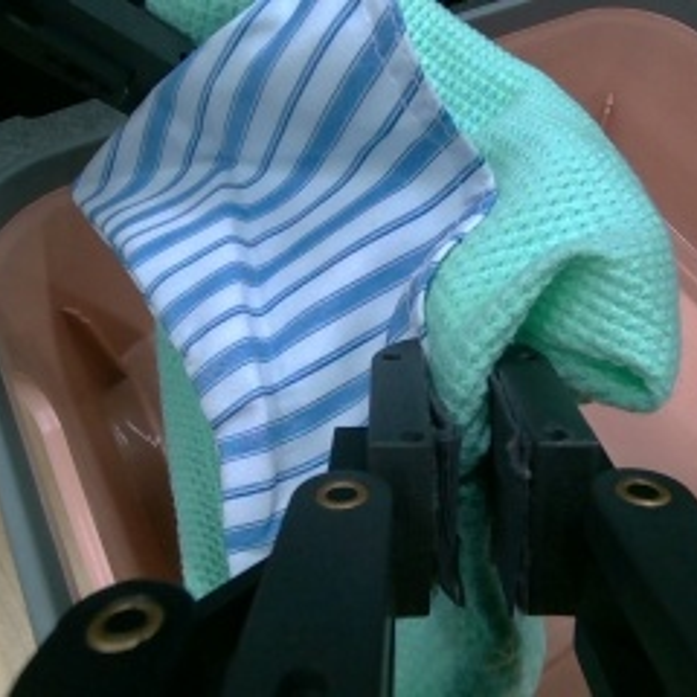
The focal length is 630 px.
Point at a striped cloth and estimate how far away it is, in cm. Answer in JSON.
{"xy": [283, 196], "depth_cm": 12.3}
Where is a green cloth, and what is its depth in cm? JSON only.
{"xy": [556, 283], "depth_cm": 9.5}
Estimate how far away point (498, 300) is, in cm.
9.1
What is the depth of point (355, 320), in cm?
11.2
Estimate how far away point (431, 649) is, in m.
0.091
